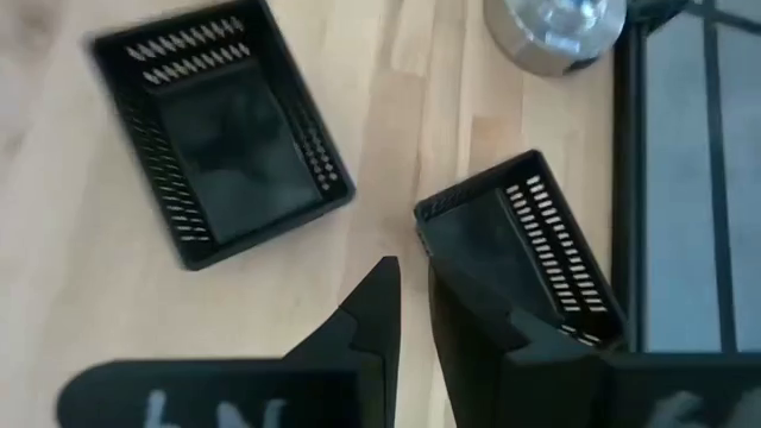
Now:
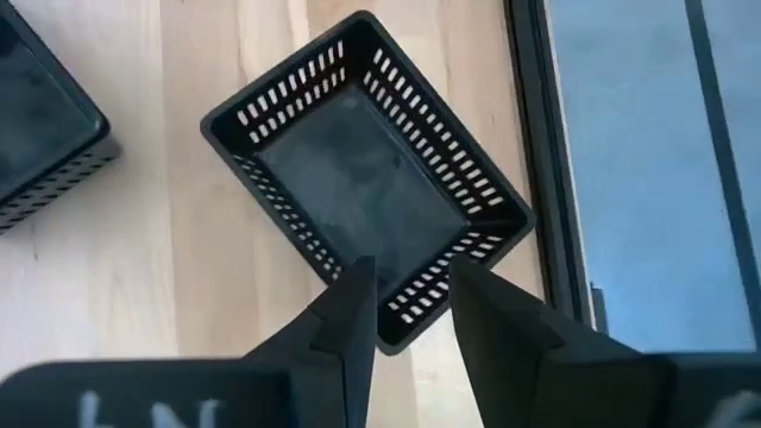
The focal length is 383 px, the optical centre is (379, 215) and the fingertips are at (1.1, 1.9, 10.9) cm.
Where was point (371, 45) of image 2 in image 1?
[530, 171]
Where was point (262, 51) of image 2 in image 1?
[434, 151]
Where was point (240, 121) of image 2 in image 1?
[432, 207]
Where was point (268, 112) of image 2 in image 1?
[449, 204]
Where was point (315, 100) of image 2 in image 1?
[470, 196]
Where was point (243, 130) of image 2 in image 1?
[429, 213]
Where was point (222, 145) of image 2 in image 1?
[419, 223]
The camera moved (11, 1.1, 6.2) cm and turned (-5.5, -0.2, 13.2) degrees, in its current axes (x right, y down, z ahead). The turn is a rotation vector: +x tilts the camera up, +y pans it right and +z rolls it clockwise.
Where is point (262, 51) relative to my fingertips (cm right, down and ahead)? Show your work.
Match in image 1: (434, 151)
Lens distortion: small
Without the rotation = (434, 151) rotated by (5.5, 0.2, -13.2) degrees = (416, 101)
Shift in x = 416 - 262 = 154 px
Pixels from centre = 416 - 379 = 37 px
Depth = (focal length * move right - pixels from centre * move ahead) / shift = (383 * 11 - 37 * 6.2) / 154 = (4213 - 229.4) / 154 = 3983.6 / 154 = 25.9 cm
Right of the camera = (x - centre x) * depth / focal length = (262 - 379) * 25.9 / 383 = -7.9 cm
Down from the camera = (y - centre y) * depth / focal length = (51 - 215) * 25.9 / 383 = -11.1 cm
Offset = (right, down, depth) - fingertips = (-7.9, -11.1, 25.9) - (1.1, 1.9, 10.9) = (-9.0, -13.0, 15.0) cm
Between the fingers? no
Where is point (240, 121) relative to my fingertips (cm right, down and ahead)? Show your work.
Match in image 1: (432, 207)
Lens distortion: small
Without the rotation = (432, 207) rotated by (5.5, 0.2, -13.2) degrees = (426, 158)
Shift in x = 426 - 240 = 186 px
Pixels from centre = 426 - 379 = 47 px
Depth = (focal length * move right - pixels from centre * move ahead) / shift = (383 * 11 - 47 * 6.2) / 186 = (4213 - 291.4) / 186 = 3921.6 / 186 = 21.1 cm
Right of the camera = (x - centre x) * depth / focal length = (240 - 379) * 21.1 / 383 = -7.7 cm
Down from the camera = (y - centre y) * depth / focal length = (121 - 215) * 21.1 / 383 = -5.2 cm
Offset = (right, down, depth) - fingertips = (-7.7, -5.2, 21.1) - (1.1, 1.9, 10.9) = (-8.8, -7.1, 10.2) cm
Between the fingers? no
